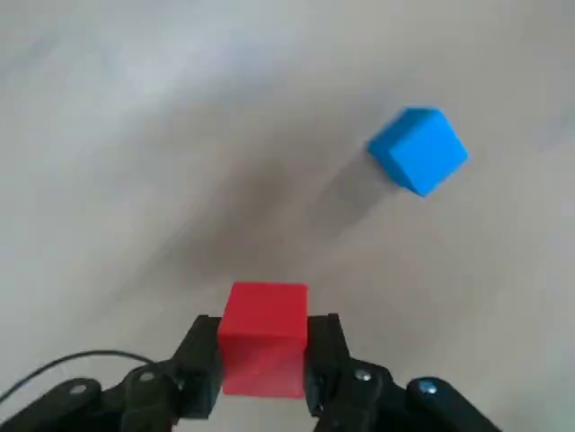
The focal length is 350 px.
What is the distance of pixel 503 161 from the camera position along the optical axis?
23.7 cm

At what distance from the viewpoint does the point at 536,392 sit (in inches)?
12.75

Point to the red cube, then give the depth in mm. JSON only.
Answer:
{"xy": [263, 348], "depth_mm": 120}

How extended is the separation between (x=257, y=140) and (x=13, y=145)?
5.01 inches

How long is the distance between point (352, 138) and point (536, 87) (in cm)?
12.8

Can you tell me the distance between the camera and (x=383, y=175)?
8.84 inches

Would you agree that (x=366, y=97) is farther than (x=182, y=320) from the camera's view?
No

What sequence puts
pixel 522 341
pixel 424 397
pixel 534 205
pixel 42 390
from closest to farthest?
pixel 424 397 < pixel 42 390 < pixel 534 205 < pixel 522 341

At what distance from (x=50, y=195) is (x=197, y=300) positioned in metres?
0.104

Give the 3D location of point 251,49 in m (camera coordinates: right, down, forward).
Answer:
(-0.021, -0.091, 0.186)

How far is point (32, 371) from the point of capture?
22.3 centimetres

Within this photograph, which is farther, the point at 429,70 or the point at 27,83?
the point at 429,70

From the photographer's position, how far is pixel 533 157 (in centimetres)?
24.0

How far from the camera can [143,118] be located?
0.187m

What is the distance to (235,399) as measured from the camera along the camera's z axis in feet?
0.855

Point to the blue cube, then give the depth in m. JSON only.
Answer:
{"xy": [419, 150], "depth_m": 0.189}

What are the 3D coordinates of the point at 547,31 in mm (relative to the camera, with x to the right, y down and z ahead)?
(159, -116, 213)

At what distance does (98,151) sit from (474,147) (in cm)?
23.1

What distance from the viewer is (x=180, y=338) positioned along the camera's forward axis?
23.5cm
